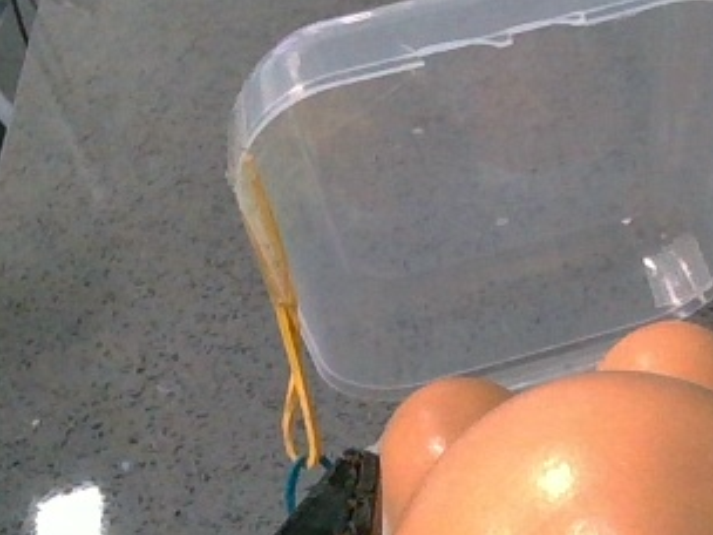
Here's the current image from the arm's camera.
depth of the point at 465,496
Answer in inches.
Along the camera's viewing axis, the point at 465,496 is 3.0 inches out.
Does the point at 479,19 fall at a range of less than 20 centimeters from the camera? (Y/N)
Y
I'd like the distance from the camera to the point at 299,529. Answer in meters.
The point at 299,529 is at a depth of 0.082 meters.
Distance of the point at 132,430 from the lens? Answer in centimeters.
In camera coordinates, the point at 132,430 has a depth of 30.7 centimeters.
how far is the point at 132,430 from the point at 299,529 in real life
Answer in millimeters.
Measured point to point, the point at 299,529 and the point at 132,430 are 236 millimeters apart.
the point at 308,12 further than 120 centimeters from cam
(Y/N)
N
